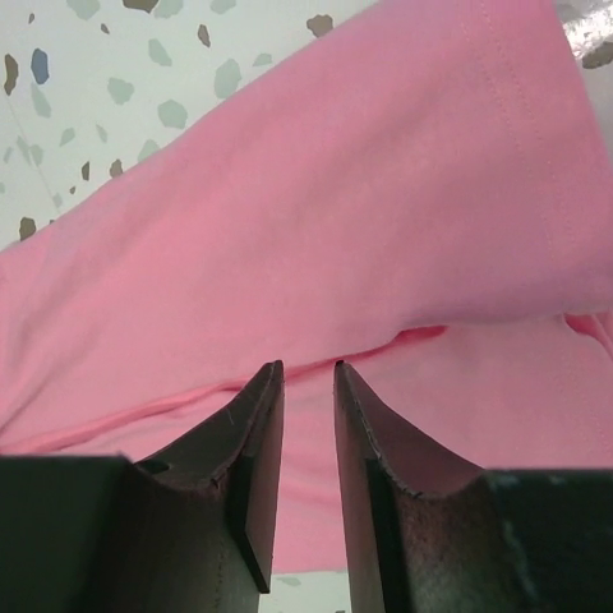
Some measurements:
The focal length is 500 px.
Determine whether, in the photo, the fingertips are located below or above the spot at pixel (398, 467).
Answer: above
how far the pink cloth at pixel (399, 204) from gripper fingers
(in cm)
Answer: ~7.1 cm
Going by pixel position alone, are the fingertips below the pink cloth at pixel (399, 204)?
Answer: yes
